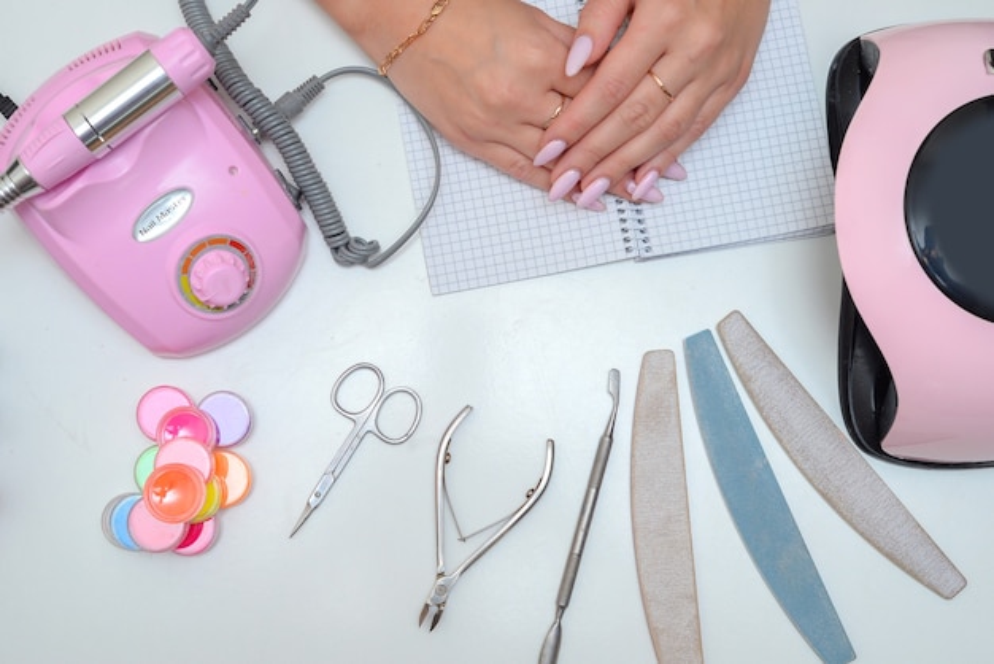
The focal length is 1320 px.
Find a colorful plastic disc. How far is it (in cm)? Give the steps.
Location: (173, 493)
Endpoints: (143, 496), (205, 488)
Span in pixels = sqrt((205 - 143)^2 + (496 - 488)^2) = 63 px
True span: about 2.9 cm
Distance = focal length * true span / span in pixels = 1320 * 2.9 / 63 = 60.8 cm
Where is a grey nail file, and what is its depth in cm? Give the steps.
Location: (832, 461)
Endpoints: (718, 324), (950, 594)
Span in pixels = sqrt((950 - 718)^2 + (594 - 324)^2) = 356 px
True span: about 17.3 cm
Distance = focal length * true span / span in pixels = 1320 * 17.3 / 356 = 64.1 cm
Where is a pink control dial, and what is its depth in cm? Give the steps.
Location: (219, 278)
Endpoints: (194, 262), (245, 293)
Span in pixels = sqrt((245 - 194)^2 + (293 - 262)^2) = 60 px
True span: about 2.7 cm
Distance = focal length * true span / span in pixels = 1320 * 2.7 / 60 = 59.4 cm
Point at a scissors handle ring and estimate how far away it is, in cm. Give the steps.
Location: (413, 421)
Endpoints: (388, 442), (410, 388)
Span in pixels = sqrt((410 - 388)^2 + (442 - 388)^2) = 58 px
True span: about 2.8 cm
Distance = focal length * true span / span in pixels = 1320 * 2.8 / 58 = 63.7 cm
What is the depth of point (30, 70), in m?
0.652
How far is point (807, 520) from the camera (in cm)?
64.3
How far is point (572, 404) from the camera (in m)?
0.649
